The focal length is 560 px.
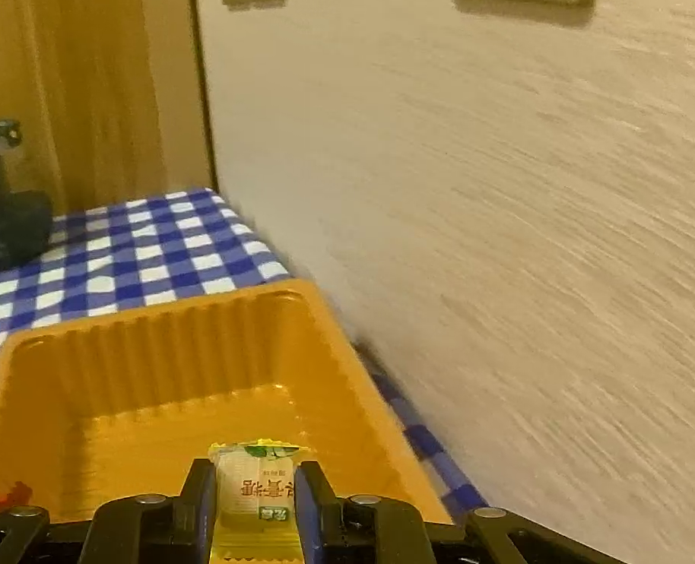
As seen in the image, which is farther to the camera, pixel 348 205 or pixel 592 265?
pixel 348 205

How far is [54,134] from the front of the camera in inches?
24.62

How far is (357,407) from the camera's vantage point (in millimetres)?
273

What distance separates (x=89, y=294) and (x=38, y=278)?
0.092 m

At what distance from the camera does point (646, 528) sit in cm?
18.6

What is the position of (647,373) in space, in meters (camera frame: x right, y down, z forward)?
(0.110, 0.030, 0.184)

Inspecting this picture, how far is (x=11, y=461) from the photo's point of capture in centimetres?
25.0

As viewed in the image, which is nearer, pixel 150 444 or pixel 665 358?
pixel 665 358

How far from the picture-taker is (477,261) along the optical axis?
0.887 feet

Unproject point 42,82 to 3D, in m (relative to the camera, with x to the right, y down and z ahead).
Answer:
(-0.358, -0.254, 0.591)

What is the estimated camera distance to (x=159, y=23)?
628 millimetres

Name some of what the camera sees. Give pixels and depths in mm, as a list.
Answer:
- small yellow candy (257, 489): 120 mm

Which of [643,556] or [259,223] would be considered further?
[259,223]

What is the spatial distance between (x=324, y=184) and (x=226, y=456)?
32.2 cm

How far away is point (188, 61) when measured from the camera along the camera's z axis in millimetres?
667

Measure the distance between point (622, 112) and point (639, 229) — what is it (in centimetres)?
3.9

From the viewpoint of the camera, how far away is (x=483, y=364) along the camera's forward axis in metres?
0.282

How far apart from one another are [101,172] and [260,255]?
0.284 m
